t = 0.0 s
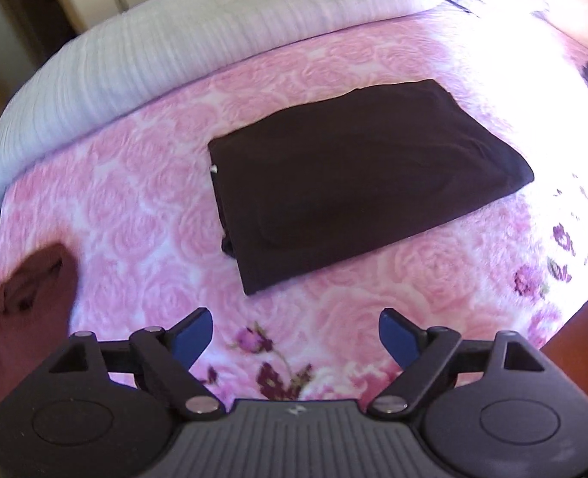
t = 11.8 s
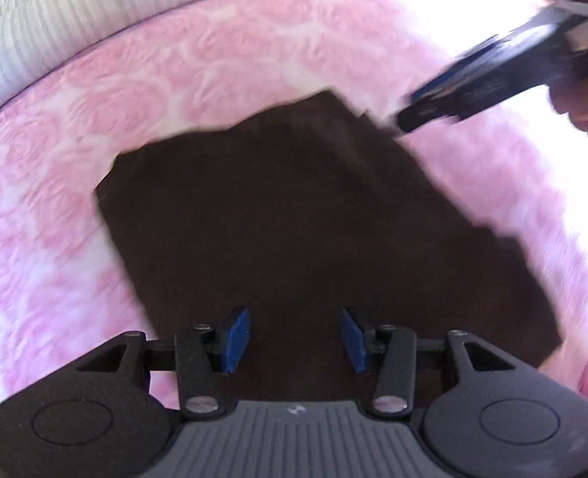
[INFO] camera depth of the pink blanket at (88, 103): 294 mm
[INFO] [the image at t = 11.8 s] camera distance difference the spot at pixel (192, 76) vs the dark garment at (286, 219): 93 mm
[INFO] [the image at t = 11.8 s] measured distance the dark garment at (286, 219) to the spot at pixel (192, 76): 222 mm
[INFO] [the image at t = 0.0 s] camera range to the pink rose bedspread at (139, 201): 510 mm
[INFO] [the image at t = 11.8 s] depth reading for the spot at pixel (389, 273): 204 mm
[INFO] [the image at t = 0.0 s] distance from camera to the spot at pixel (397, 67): 606 mm
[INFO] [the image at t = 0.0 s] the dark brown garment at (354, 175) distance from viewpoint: 455 mm
